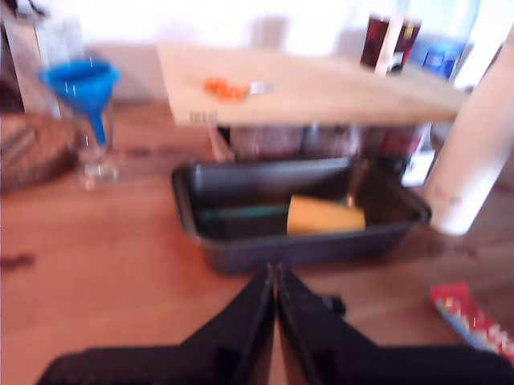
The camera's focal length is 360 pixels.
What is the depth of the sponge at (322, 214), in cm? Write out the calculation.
True size ~ 9.6 cm
Edge pixels: (288, 214), (364, 214)
Apparent size = 364 - 288 = 76 px
Depth = focal length * true size / apparent size = 360 * 9.6 / 76 = 45.5 cm
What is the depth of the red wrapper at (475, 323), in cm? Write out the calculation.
True size ~ 3.2 cm
Edge pixels: (461, 336), (486, 314)
Apparent size = sqrt((486 - 461)**2 + (336 - 314)**2) = 33 px
Depth = focal length * true size / apparent size = 360 * 3.2 / 33 = 34.9 cm
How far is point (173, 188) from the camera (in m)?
0.378
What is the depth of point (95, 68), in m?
0.445
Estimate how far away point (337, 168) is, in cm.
48.7
